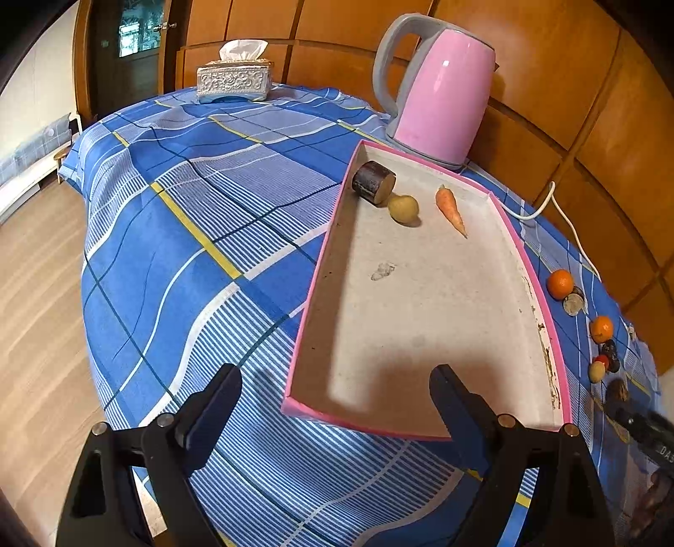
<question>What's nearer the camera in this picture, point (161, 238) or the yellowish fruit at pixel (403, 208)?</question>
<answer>Point (161, 238).</answer>
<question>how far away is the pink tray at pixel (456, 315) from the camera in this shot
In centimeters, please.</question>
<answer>About 17.3cm.</answer>
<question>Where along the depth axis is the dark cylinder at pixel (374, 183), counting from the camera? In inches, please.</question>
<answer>About 8.4in.</answer>
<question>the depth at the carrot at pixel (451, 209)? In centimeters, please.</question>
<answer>About 24.6cm.</answer>
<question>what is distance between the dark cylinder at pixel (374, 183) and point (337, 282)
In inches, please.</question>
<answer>About 4.2in.</answer>
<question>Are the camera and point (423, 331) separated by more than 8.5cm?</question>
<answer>Yes.</answer>
